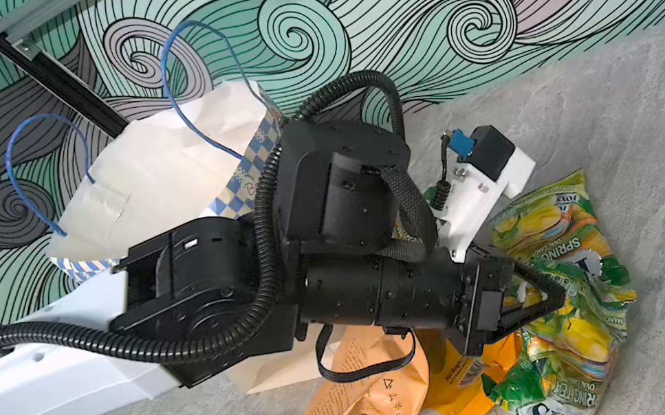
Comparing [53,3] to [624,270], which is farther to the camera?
[53,3]

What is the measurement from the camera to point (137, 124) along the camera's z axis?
0.682 meters

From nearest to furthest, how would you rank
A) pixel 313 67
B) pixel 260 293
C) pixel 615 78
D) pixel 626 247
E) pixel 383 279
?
1. pixel 260 293
2. pixel 383 279
3. pixel 626 247
4. pixel 615 78
5. pixel 313 67

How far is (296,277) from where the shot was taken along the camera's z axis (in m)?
0.279

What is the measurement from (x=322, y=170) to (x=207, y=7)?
0.661 meters

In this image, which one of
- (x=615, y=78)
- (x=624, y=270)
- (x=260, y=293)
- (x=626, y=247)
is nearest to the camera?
(x=260, y=293)

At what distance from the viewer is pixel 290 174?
26.5 centimetres

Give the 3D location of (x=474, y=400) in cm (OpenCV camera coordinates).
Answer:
(13.6, 17.5, 41.9)

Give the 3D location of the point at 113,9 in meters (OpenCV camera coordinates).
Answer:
(-0.328, -0.293, 0.893)

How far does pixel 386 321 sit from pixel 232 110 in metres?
0.397

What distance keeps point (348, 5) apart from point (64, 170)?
594mm

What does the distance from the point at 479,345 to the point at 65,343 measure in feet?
0.737

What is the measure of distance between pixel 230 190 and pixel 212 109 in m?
0.196

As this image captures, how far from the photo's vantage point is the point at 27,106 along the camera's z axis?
98.8 centimetres

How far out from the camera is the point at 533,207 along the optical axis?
50.4 centimetres

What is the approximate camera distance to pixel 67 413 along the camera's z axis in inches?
11.28

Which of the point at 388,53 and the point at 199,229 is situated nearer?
the point at 199,229

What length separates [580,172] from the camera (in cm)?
49.8

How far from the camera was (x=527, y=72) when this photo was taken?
0.710 meters

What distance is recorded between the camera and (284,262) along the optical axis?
278 millimetres

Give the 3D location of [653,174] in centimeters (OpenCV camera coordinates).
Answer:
(36.9, -3.8, 46.6)

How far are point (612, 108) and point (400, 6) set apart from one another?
1.157 feet
